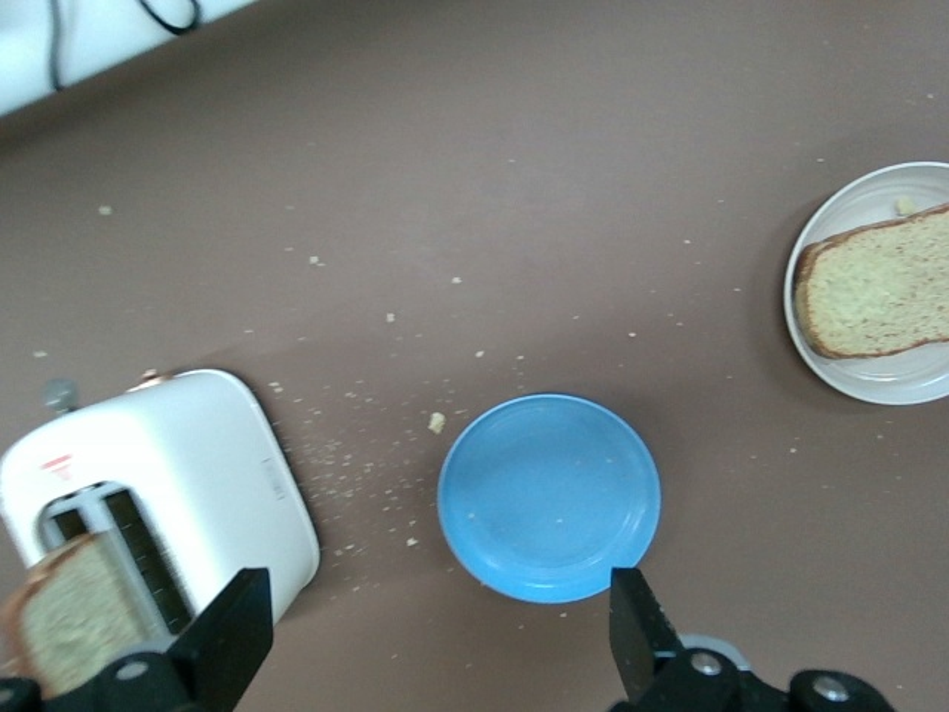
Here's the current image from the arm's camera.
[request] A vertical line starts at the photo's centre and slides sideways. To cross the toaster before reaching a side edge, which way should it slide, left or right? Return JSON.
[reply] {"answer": "left"}
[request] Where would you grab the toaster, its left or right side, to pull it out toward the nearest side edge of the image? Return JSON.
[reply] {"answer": "left"}
